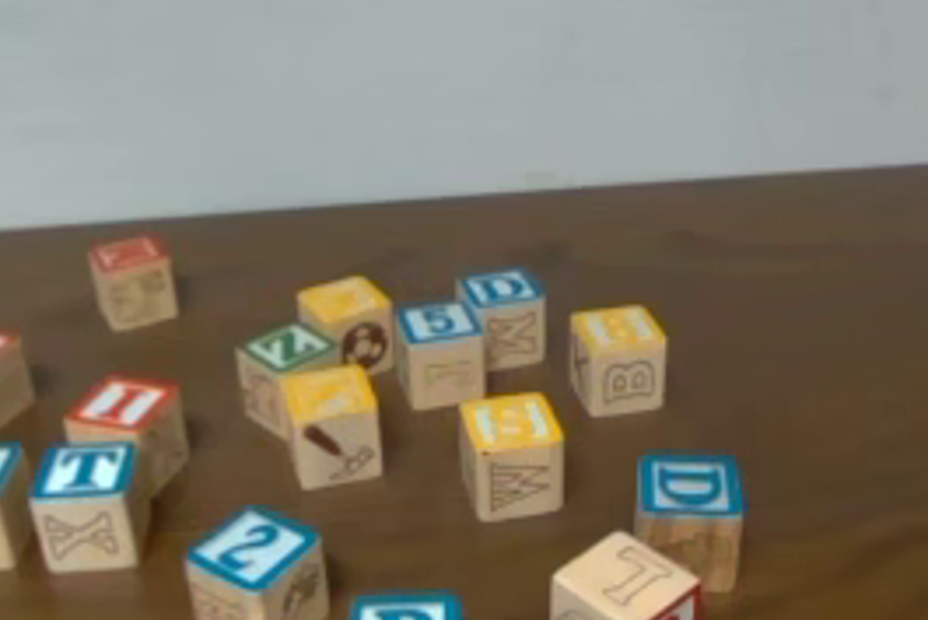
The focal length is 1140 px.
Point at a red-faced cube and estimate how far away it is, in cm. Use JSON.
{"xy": [131, 408], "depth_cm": 39.8}
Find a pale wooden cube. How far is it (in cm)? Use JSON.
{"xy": [621, 597], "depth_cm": 30.8}
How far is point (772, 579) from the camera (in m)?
0.36
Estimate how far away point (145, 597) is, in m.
0.36
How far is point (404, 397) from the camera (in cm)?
45.0
